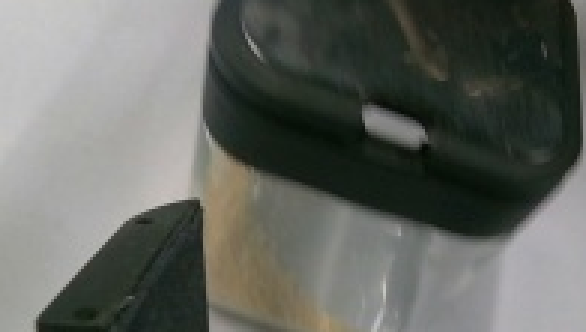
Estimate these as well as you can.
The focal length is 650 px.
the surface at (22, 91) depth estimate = 8.3 inches
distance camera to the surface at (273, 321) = 7.1 inches
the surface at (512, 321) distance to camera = 7.8 inches
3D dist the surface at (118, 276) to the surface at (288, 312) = 4.1 inches
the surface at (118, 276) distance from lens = 3.1 inches
